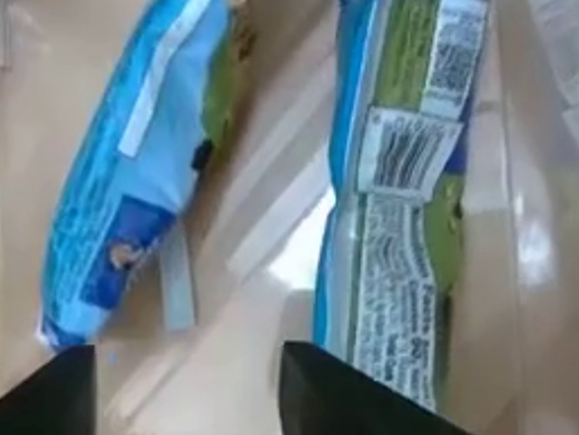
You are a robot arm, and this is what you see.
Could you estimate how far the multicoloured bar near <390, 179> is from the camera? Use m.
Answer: 0.17 m
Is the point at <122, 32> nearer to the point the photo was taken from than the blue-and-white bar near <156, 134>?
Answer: No
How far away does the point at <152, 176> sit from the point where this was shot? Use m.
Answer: 0.19 m
